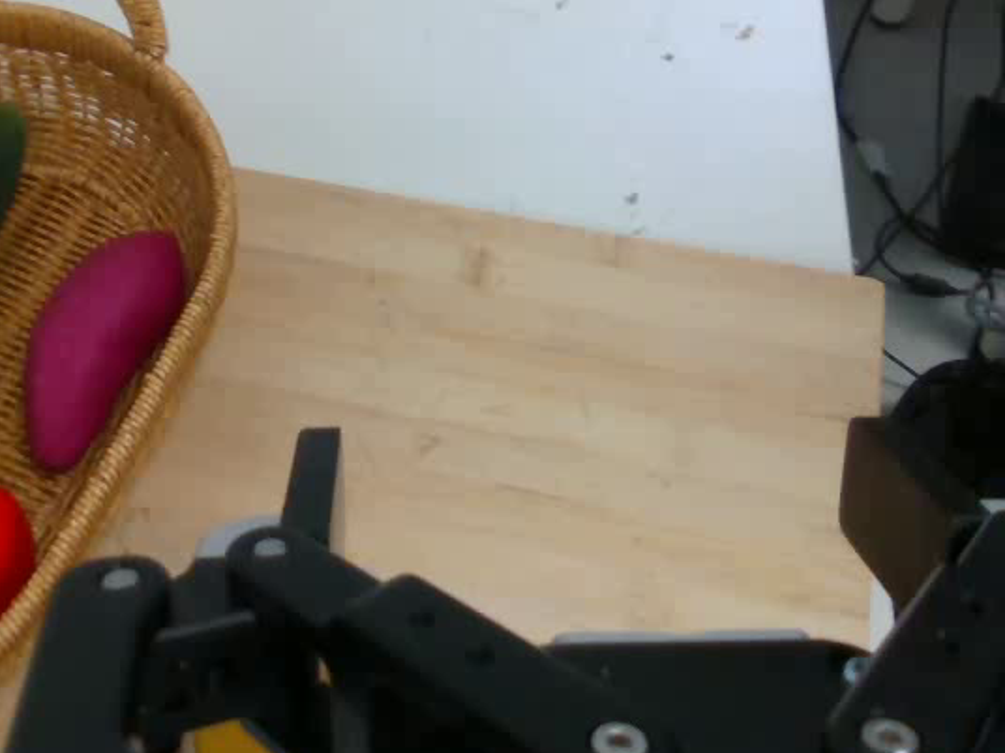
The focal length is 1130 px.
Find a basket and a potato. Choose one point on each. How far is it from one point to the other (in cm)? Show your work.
Basket: pixel (124, 158), depth ≈ 56.4 cm
Potato: pixel (115, 308), depth ≈ 49.3 cm
Offset across the image ≈ 7.7 cm
Depth offset = 56.4 - 49.3 = 7.1 cm
Distance = √(offset across the image² + depth offset²) = √(7.7² + 7.1²) = 10.5 cm
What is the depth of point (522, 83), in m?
0.618
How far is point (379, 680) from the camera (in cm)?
11.1
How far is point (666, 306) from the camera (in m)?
0.534
